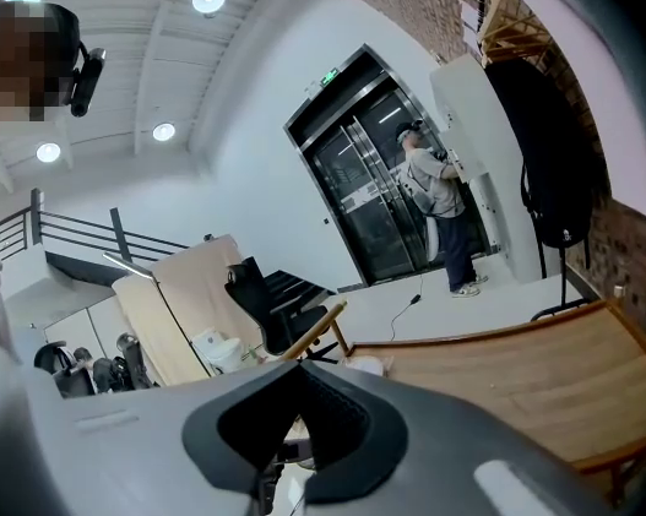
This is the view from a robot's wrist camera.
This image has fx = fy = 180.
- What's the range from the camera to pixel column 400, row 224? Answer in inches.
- 104.4 inches
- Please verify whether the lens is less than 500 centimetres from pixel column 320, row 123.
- yes
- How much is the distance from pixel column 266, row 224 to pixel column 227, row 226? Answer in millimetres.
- 1358 millimetres
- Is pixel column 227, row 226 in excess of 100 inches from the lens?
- yes
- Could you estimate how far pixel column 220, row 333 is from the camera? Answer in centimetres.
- 217.0 centimetres
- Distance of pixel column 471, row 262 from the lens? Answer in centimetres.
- 157.4 centimetres
